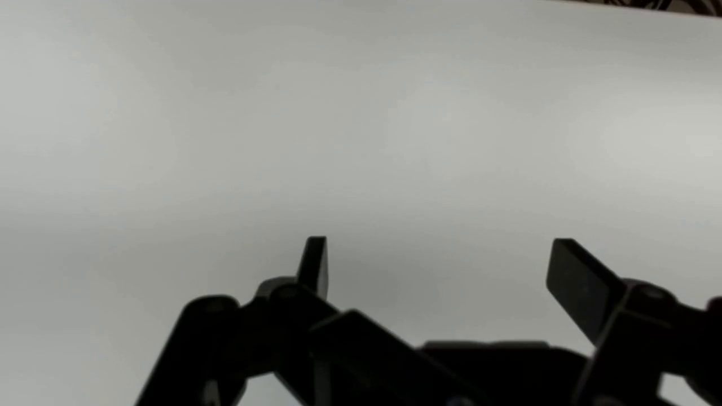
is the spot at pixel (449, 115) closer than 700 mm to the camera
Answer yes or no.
Yes

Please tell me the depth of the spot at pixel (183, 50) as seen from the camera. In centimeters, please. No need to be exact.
The spot at pixel (183, 50) sits about 41 cm away.

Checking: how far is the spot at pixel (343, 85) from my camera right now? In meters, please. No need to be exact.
The spot at pixel (343, 85) sits about 0.42 m away.

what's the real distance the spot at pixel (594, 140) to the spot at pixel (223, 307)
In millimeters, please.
That's roughly 450 mm.

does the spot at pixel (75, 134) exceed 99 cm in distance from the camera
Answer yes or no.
No

